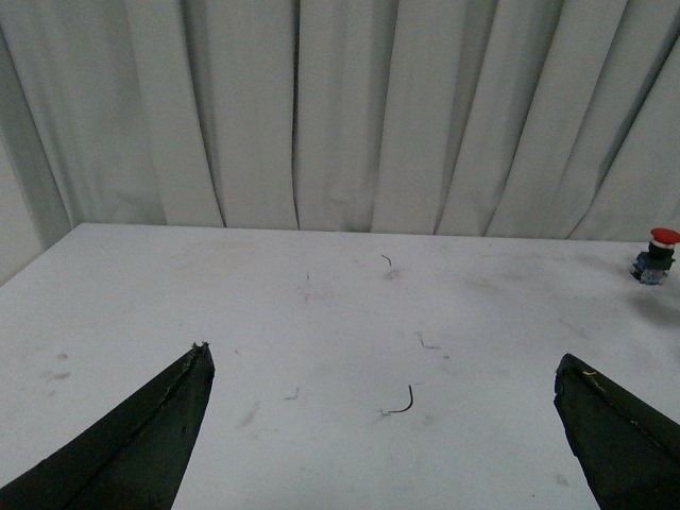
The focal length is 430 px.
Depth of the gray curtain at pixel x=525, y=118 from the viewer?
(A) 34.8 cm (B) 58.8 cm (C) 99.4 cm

B

